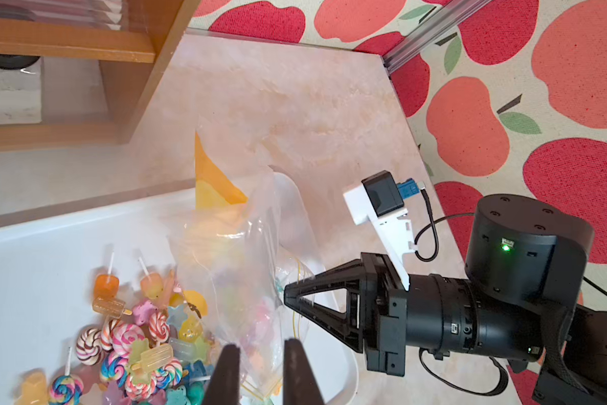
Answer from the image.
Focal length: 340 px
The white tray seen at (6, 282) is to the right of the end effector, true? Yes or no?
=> No.
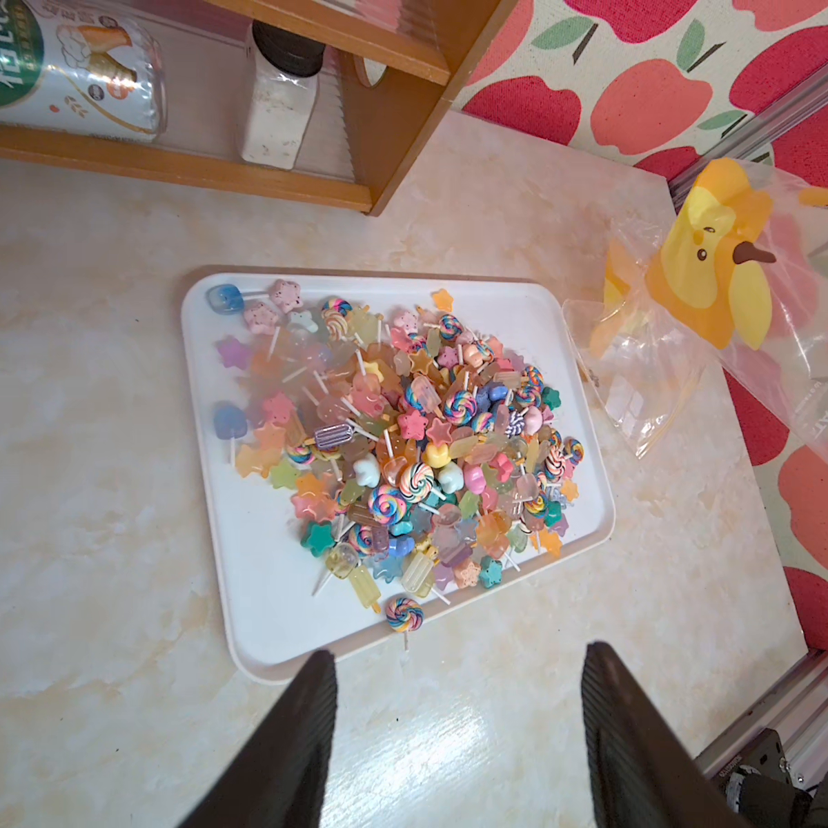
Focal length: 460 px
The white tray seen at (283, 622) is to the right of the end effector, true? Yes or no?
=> No.
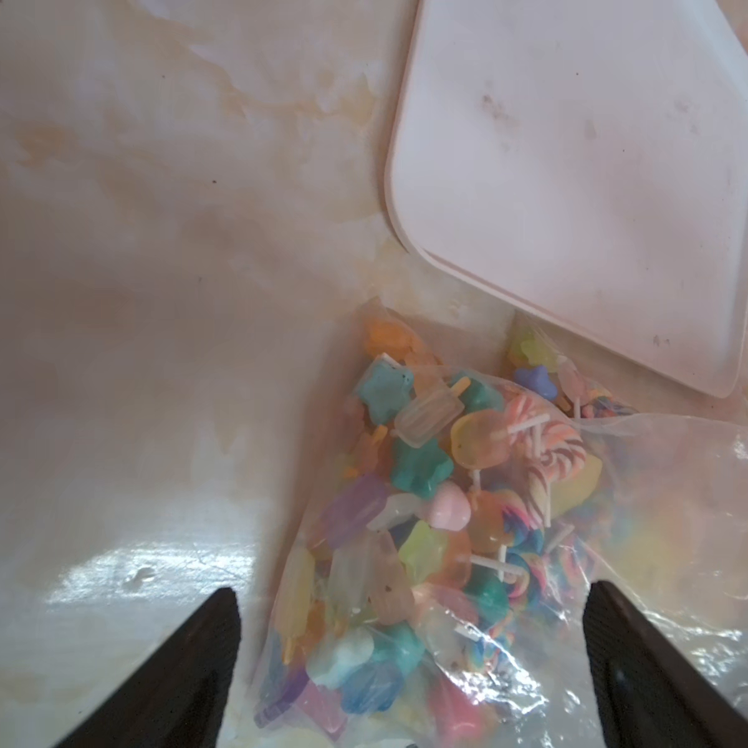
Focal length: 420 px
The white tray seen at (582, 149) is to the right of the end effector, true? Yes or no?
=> Yes.
